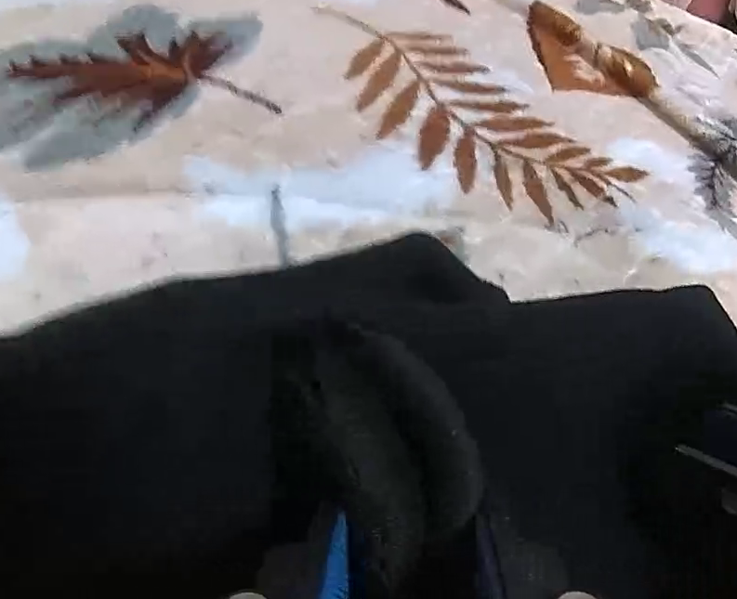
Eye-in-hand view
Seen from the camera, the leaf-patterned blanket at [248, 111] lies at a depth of 0.231 m.
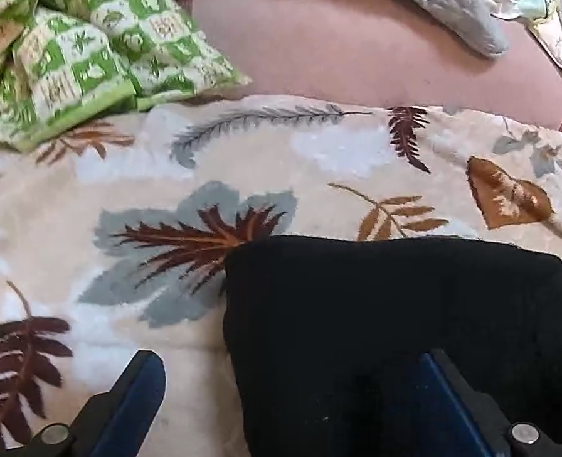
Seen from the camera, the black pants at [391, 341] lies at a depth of 0.149 m.
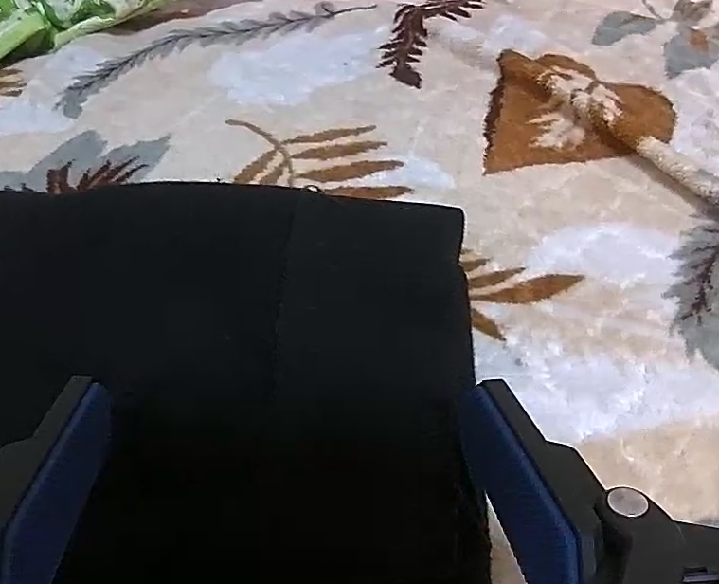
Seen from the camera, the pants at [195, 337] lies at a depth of 0.156 m.
